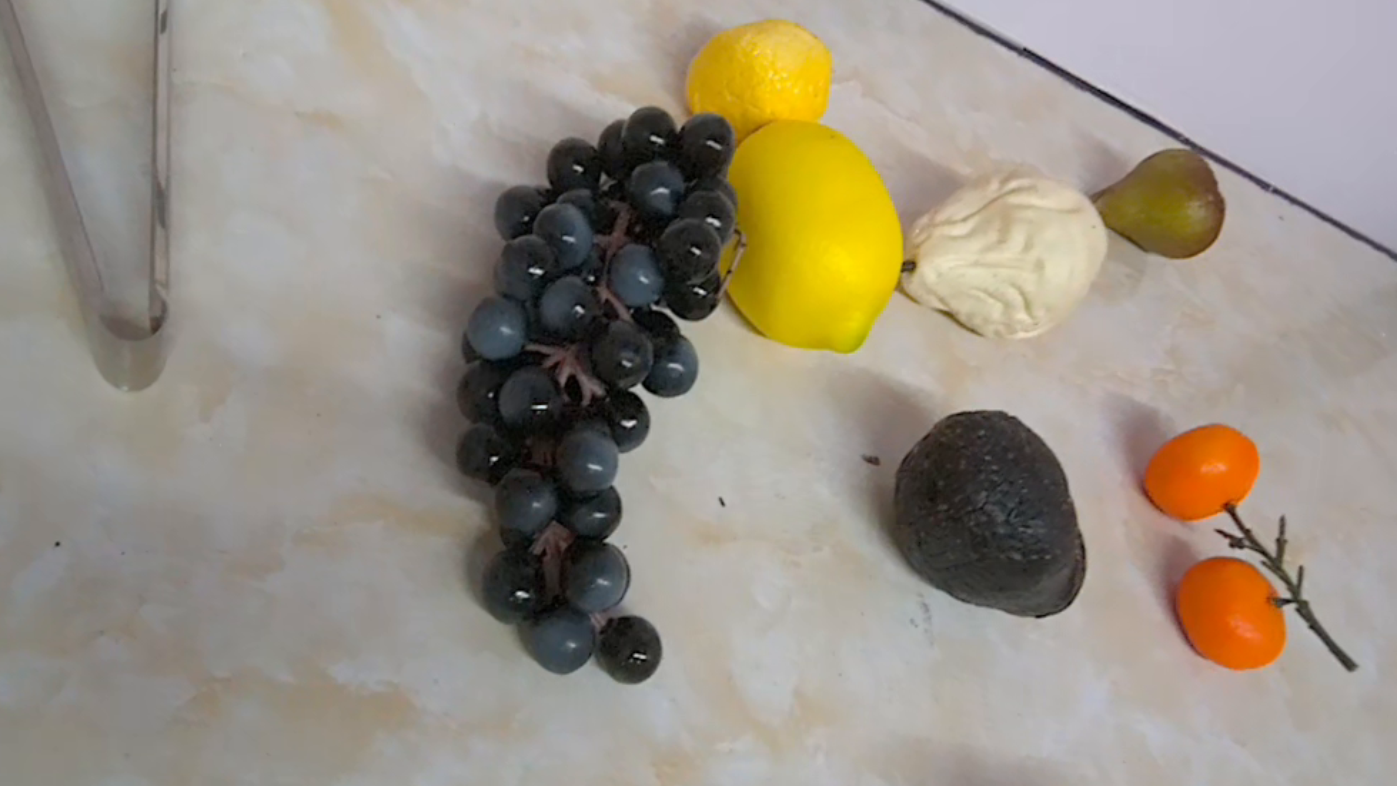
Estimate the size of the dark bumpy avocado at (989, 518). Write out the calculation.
True size ≈ 6.2 cm
Edges: (989, 411), (989, 606)
Size in the image = 606 - 411 = 195 px
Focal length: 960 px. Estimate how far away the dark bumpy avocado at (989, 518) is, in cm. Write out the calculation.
Depth = focal length · true size / size in the image = 960 · 6.2 / 195 = 30.5 cm
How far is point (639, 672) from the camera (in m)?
0.270
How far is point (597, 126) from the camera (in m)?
0.376
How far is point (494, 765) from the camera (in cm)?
25.3
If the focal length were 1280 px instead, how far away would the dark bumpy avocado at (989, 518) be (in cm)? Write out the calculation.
Depth = focal length · true size / size in the image = 1280 · 6.2 / 195 = 40.7 cm
